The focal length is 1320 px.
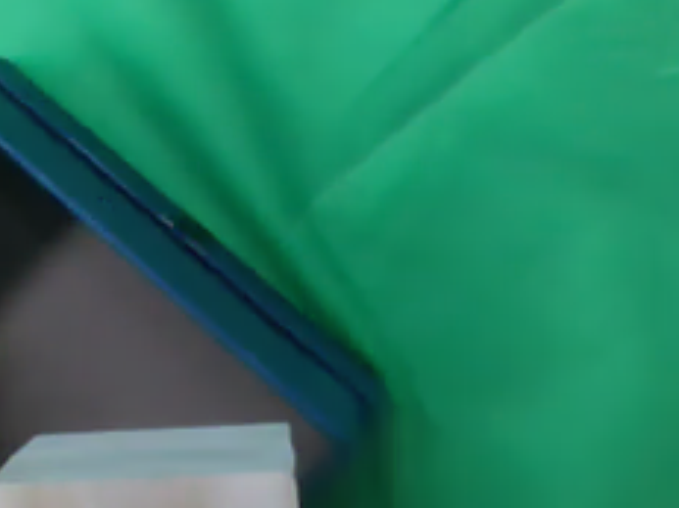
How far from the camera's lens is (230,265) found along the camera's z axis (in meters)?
0.384

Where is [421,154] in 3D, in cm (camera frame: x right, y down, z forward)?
(2.4, -2.9, 39.5)

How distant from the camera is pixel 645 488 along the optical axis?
1.322ft

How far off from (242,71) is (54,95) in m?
0.059

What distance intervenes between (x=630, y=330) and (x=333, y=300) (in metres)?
0.085

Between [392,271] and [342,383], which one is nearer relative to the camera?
[342,383]

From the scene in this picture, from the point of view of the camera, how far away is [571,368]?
400 millimetres

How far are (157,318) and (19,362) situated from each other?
1.82 inches

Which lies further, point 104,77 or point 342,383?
point 104,77

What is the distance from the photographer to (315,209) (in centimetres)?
39.7

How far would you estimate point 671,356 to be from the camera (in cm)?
39.8

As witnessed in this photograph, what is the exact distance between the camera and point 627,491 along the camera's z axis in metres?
0.403

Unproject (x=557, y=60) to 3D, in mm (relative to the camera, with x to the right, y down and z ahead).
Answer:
(62, -56, 389)

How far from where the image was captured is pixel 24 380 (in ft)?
1.331

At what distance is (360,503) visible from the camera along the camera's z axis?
40.8cm

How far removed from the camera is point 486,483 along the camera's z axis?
0.405 metres

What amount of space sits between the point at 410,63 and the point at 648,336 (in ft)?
0.341

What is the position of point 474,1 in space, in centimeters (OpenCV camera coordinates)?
(3.9, -7.3, 38.8)

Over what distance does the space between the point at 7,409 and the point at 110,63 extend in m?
0.113

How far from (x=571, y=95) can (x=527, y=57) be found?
0.054 ft
